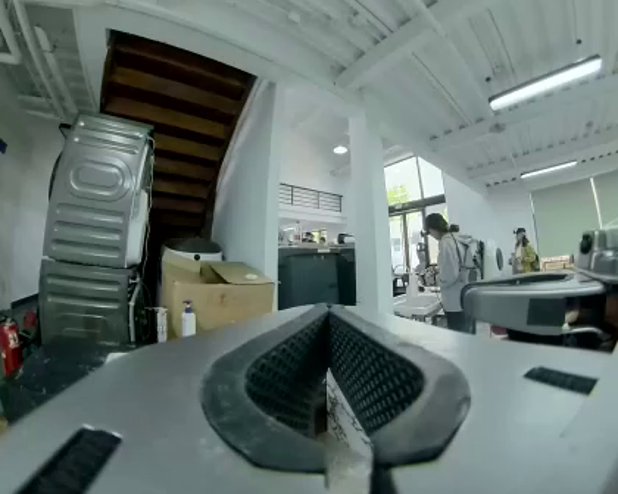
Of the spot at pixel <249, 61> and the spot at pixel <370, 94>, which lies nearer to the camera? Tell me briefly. I'd say the spot at pixel <249, 61>.
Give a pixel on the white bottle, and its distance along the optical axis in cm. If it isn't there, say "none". <187, 321>, 93 centimetres
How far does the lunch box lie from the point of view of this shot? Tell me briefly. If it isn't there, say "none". none
